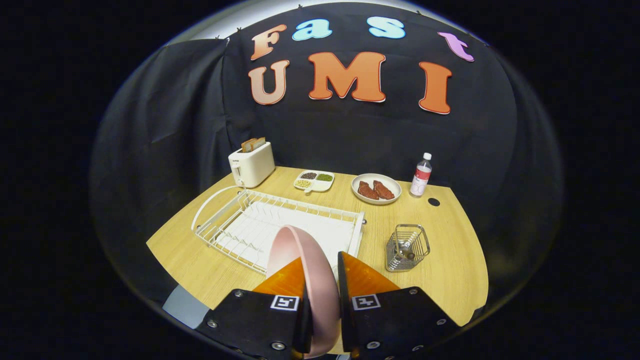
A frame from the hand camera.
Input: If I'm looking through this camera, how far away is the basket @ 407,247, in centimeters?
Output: Roughly 33.7 centimeters from the viewpoint.
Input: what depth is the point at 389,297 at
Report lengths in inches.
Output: 2.5 inches.
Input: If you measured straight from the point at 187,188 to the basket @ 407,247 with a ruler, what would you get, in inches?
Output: About 45.1 inches apart.
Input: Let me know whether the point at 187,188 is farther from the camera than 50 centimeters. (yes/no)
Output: yes
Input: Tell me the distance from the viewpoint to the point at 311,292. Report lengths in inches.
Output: It's 3.1 inches away.
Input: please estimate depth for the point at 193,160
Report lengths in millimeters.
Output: Approximately 750 millimeters.
